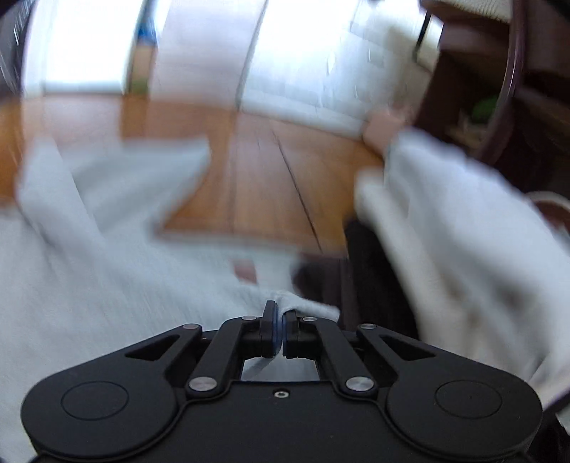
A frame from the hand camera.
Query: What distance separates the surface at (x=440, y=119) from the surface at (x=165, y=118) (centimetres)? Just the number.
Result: 97.0
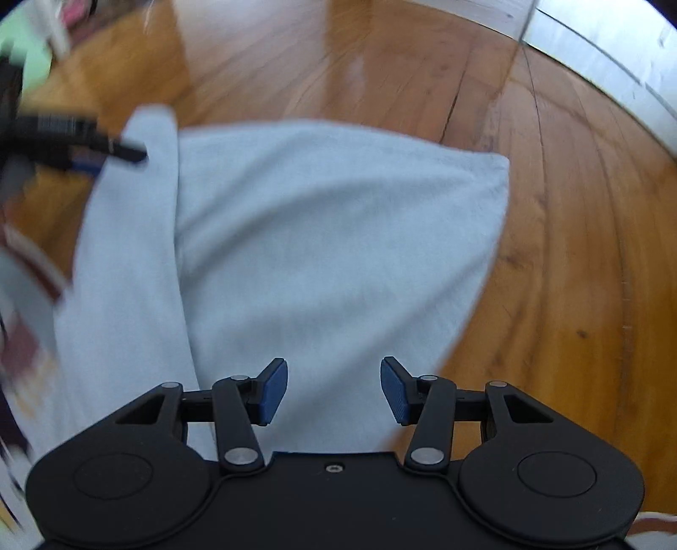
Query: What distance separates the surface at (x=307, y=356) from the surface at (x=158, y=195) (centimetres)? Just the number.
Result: 18.2
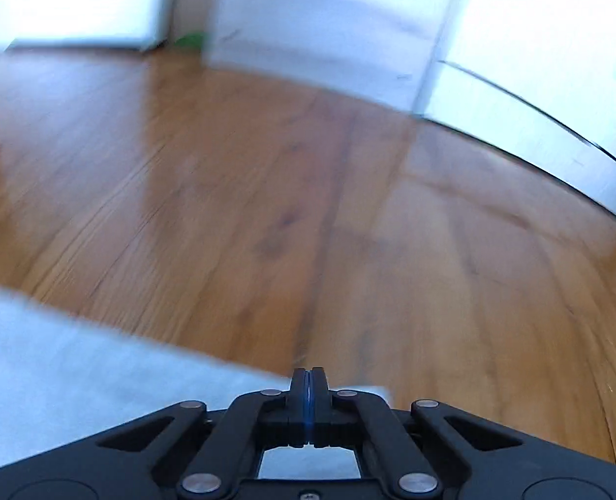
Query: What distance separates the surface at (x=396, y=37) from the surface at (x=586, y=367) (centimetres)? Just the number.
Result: 61.8
